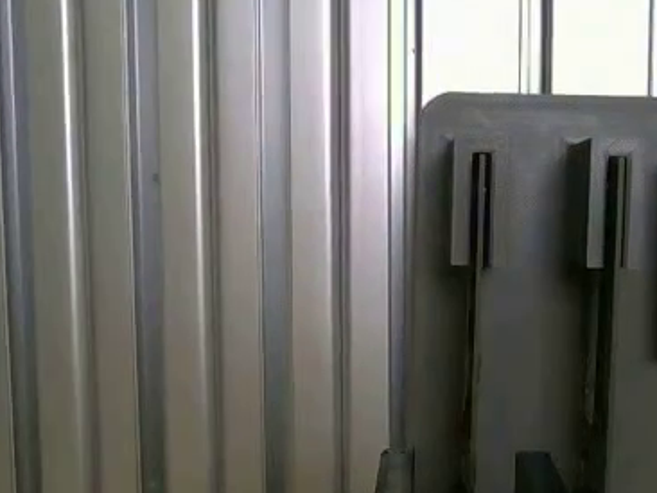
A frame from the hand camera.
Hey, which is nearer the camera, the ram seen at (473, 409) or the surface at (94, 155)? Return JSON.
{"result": "ram seen at (473, 409)"}

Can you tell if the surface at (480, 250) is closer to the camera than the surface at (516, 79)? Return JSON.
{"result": true}

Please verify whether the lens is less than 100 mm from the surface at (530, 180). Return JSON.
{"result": false}

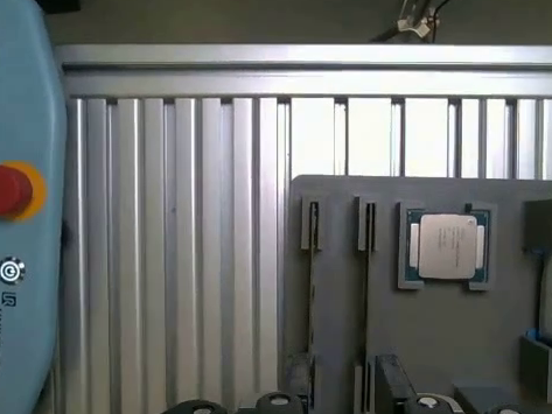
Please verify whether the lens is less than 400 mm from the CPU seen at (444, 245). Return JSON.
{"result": true}

